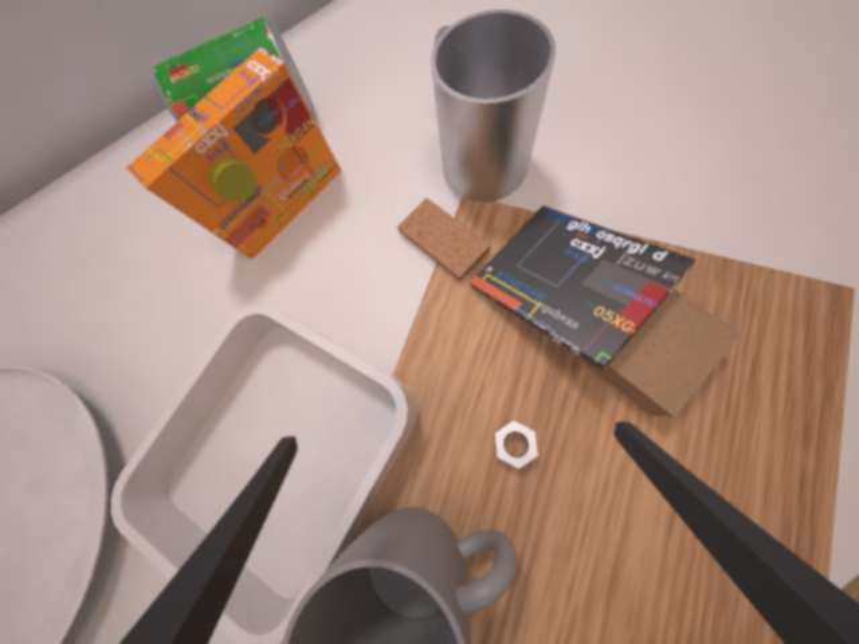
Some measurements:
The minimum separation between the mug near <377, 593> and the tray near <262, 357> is 0.6 cm.
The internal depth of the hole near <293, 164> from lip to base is 0.6 cm.
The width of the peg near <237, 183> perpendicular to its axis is 2.9 cm.
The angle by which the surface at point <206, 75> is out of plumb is 59 deg.
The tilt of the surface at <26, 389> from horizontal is 21 deg.
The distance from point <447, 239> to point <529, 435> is 15.9 cm.
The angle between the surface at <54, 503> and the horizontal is 0 deg.
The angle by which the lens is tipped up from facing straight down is 17 deg.
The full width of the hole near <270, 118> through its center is 2.6 cm.
